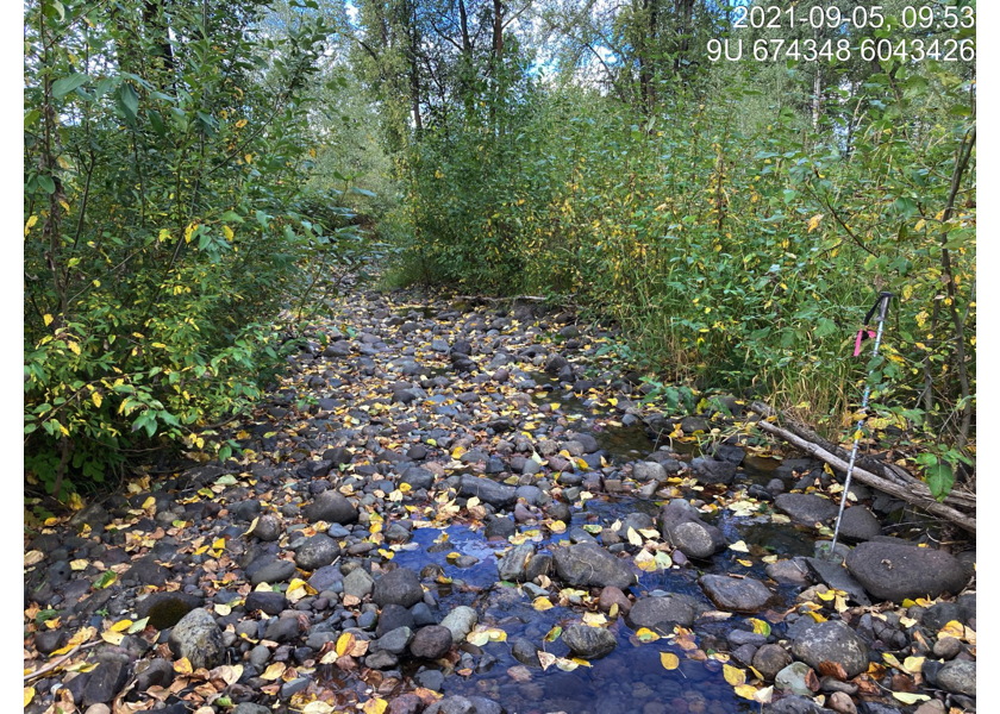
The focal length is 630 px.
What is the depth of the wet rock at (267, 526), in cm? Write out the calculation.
Edges: (251, 531), (281, 531)
True size: about 13.9 cm
Apparent size = 281 - 251 = 30 px
Depth = focal length * true size / apparent size = 630 * 13.9 / 30 = 291.9 cm
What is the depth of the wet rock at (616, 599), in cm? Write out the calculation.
Edges: (597, 603), (631, 603)
True size: about 13.2 cm
Apparent size = 631 - 597 = 34 px
Depth = focal length * true size / apparent size = 630 * 13.2 / 34 = 244.6 cm
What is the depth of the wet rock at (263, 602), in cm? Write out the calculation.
Edges: (245, 600), (287, 605)
True size: about 16.6 cm
Apparent size = sqrt((287 - 245)^2 + (605 - 600)^2) = 42 px
Depth = focal length * true size / apparent size = 630 * 16.6 / 42 = 249.0 cm
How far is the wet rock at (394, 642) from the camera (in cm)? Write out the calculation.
Edges: (377, 640), (410, 639)
True size: about 12.0 cm
Apparent size = sqrt((410 - 377)^2 + (640 - 639)^2) = 33 px
Depth = focal length * true size / apparent size = 630 * 12.0 / 33 = 229.1 cm
